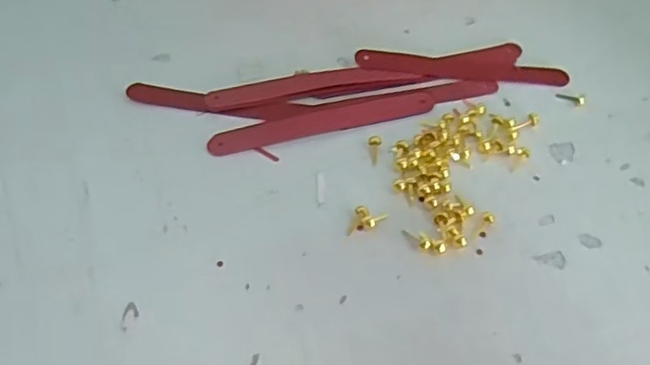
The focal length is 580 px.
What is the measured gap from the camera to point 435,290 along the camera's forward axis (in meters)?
0.275

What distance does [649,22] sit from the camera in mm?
397

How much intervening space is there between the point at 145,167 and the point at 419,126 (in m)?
0.152

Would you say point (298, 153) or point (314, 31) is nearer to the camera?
point (298, 153)

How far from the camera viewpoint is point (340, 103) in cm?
34.2

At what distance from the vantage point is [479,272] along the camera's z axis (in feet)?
0.920

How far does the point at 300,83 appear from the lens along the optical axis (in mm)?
348

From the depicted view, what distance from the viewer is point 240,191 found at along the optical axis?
30.4 centimetres

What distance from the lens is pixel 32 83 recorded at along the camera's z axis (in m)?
0.344

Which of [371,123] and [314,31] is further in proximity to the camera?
[314,31]

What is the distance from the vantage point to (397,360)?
0.835 feet

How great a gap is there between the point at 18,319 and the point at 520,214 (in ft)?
0.799

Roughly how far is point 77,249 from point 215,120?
0.103 meters

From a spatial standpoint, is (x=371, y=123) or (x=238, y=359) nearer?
(x=238, y=359)

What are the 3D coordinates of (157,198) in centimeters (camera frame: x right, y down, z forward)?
(-8.6, 0.8, 29.9)

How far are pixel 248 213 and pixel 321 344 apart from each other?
0.078 m

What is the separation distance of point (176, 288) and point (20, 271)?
0.074 meters

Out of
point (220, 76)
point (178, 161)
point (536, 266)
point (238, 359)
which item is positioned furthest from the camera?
point (220, 76)

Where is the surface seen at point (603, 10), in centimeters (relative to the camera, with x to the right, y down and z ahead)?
(19.2, -11.8, 40.2)

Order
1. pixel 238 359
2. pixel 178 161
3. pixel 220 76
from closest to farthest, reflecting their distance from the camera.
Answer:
pixel 238 359 → pixel 178 161 → pixel 220 76

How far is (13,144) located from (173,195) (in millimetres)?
97

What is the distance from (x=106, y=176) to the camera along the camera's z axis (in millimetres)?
305

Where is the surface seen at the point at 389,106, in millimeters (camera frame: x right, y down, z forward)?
(38, -44, 341)
